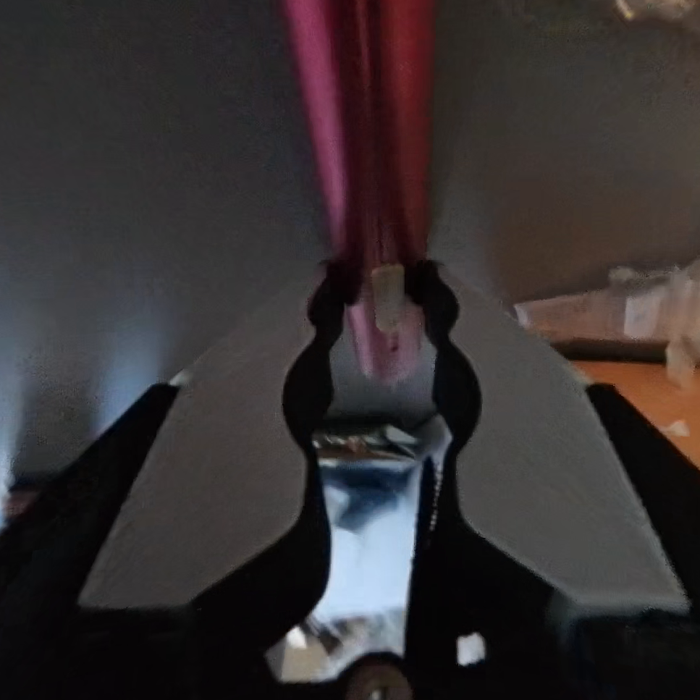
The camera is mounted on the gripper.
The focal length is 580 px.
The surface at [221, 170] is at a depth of 5 inches.
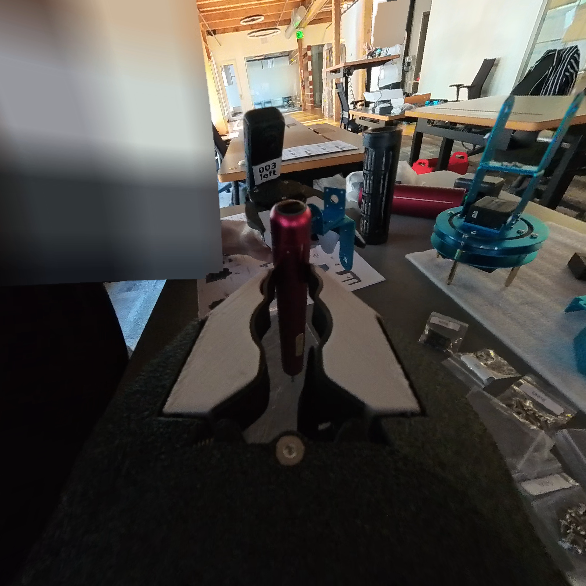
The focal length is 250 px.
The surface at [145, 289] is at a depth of 72 inches.
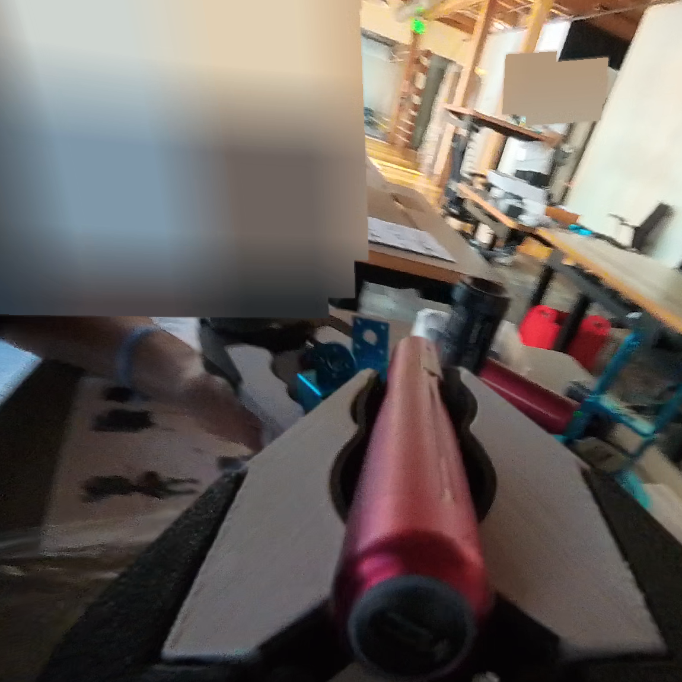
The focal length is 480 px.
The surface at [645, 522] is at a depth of 3 inches.
